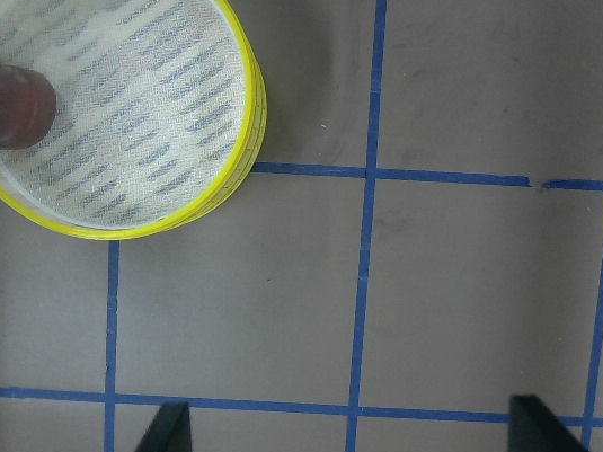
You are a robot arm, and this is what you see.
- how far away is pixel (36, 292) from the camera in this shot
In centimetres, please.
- 51.7 cm
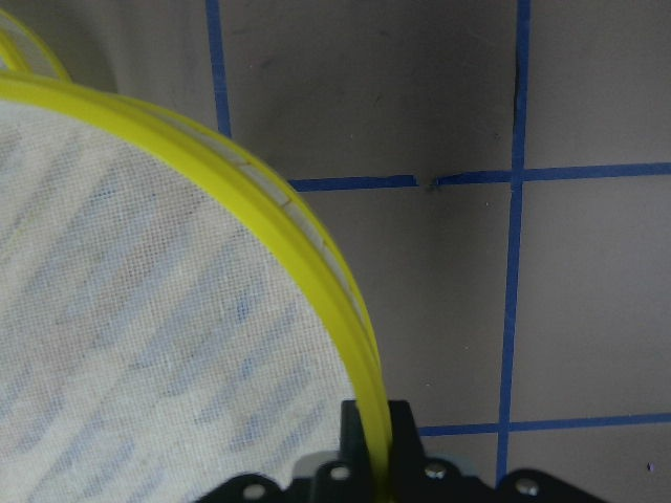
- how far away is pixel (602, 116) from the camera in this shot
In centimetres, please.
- 39.3 cm
